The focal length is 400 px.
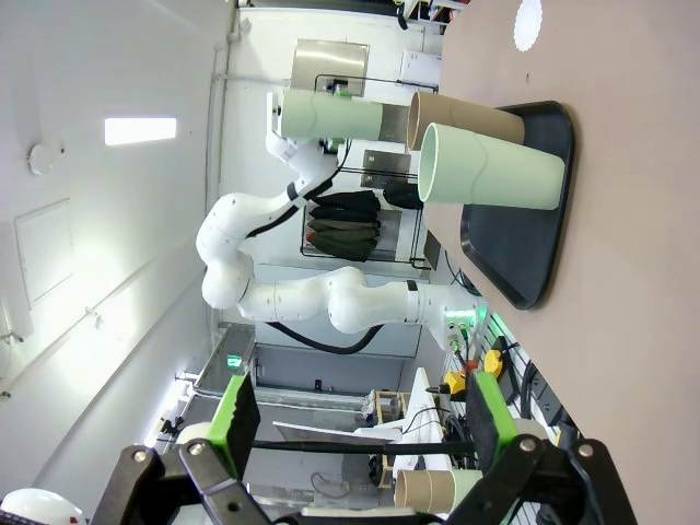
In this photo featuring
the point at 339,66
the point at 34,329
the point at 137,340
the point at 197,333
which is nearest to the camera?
the point at 34,329

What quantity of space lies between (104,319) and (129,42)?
200.2 centimetres

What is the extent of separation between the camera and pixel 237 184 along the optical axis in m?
4.508

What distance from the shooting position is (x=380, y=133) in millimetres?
645

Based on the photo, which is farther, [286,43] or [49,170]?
[286,43]

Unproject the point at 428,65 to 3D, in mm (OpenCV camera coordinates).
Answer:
(829, -2279, 3878)

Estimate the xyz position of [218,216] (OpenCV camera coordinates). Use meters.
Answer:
(-0.318, -0.136, 0.897)

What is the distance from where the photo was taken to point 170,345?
3.708 meters

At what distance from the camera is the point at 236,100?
13.969ft

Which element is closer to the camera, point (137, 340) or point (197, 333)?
point (137, 340)

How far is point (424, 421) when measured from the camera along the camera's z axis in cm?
112.9

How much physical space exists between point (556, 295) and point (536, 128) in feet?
0.739

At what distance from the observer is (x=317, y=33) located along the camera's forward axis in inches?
159.62

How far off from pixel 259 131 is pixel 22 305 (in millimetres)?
3417

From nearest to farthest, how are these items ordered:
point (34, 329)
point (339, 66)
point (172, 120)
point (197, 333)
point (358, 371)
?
point (34, 329)
point (172, 120)
point (339, 66)
point (197, 333)
point (358, 371)

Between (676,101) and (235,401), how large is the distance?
13.99 inches

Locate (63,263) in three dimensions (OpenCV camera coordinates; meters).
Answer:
(-1.683, -0.061, 1.886)

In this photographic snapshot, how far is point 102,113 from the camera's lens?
6.883ft

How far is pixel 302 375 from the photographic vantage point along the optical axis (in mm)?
4953

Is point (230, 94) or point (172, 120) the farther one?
point (230, 94)

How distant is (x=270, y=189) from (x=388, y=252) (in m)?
1.549

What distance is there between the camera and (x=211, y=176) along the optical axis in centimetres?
435.3

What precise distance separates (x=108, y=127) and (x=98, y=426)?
208.6 centimetres
